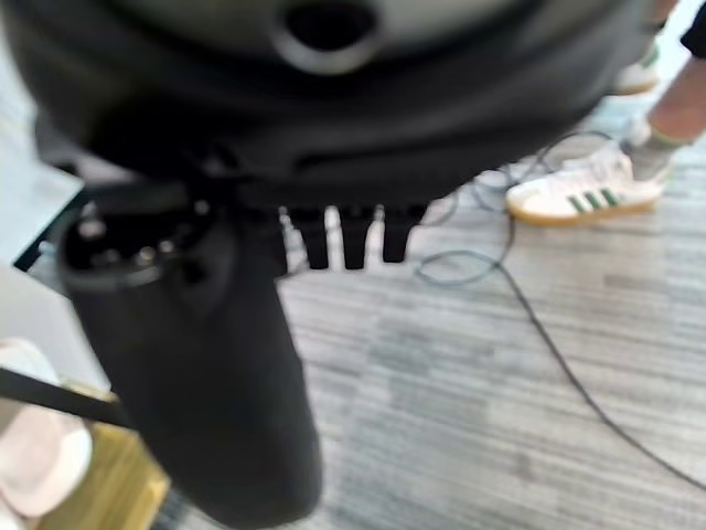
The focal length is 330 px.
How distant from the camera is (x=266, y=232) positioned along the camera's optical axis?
9.3cm

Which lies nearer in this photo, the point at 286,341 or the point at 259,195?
the point at 259,195

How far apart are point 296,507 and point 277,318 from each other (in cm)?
7.1

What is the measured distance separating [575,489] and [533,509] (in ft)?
0.209

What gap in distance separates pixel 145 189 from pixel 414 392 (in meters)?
0.576

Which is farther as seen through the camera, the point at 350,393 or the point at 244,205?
the point at 350,393

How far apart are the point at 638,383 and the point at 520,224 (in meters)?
0.354

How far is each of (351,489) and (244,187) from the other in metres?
0.570

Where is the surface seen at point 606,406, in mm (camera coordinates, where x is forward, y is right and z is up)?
(501, 379, -197)

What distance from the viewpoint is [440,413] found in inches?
21.67

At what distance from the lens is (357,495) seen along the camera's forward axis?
515 millimetres

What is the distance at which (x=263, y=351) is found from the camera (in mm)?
101

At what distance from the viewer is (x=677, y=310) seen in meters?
0.551

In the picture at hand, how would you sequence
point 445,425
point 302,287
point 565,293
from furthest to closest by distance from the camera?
point 302,287 → point 565,293 → point 445,425

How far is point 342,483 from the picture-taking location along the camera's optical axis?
0.529 metres

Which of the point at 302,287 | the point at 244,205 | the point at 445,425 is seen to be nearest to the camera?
the point at 244,205

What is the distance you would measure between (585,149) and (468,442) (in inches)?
28.22

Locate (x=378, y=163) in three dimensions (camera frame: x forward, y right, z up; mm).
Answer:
(68, 5, 23)

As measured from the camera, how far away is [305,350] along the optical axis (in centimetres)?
67.5

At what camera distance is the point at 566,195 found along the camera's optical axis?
0.667 metres

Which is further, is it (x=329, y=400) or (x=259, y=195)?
(x=329, y=400)

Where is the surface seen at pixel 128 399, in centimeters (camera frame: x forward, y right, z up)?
(8.7, -5.8, -3.2)

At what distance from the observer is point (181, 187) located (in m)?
0.069
